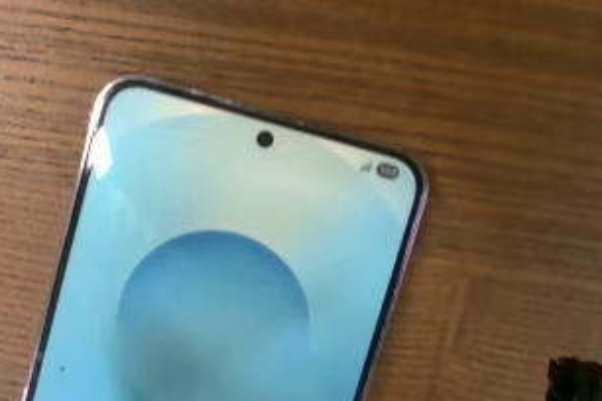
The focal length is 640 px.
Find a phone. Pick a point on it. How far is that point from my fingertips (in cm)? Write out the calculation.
Where the fingertips would meet: at (270, 392), depth ≈ 9.5 cm
Phone: at (246, 213), depth ≈ 13.5 cm
Forward = object depth - fingertip depth = 13.5 - 9.5 = 4.0 cm
Right of the fingertips ≈ -0.5 cm
Down from the fingertips ≈ -2.4 cm
Distance = √(forward² + right² + down²) = √(4.0² + (-0.5)² + (-2.4)²) = 4.7 cm
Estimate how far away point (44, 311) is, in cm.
14.3
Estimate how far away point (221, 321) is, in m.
0.14
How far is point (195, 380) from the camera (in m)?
0.14
